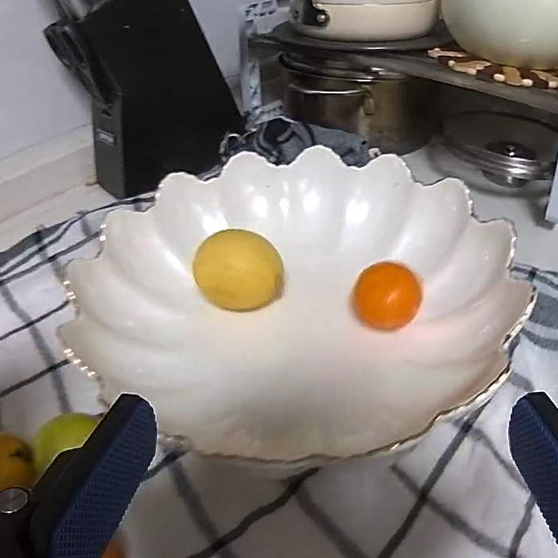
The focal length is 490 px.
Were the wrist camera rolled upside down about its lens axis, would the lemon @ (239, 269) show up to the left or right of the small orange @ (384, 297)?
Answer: Right.
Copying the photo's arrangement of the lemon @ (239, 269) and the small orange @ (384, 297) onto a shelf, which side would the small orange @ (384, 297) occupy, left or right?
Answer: Right.
